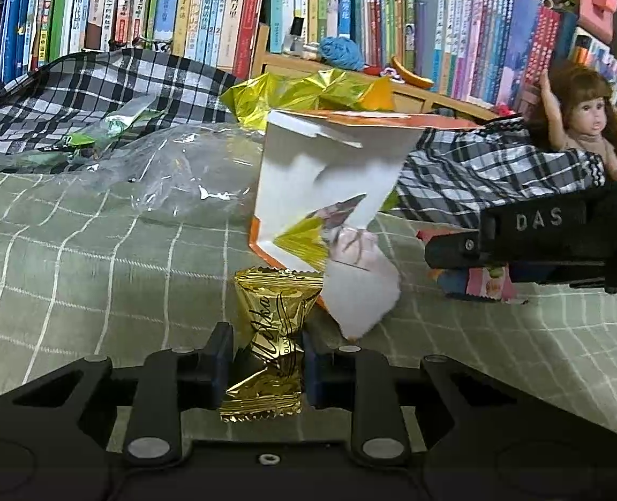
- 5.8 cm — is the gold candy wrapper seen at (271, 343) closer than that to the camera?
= No
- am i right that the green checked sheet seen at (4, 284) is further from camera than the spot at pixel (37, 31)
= No
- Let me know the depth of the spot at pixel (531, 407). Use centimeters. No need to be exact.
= 7
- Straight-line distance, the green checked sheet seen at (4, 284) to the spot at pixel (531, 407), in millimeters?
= 224
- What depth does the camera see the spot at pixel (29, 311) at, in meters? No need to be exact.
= 0.16
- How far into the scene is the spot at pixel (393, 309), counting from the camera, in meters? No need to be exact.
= 0.24
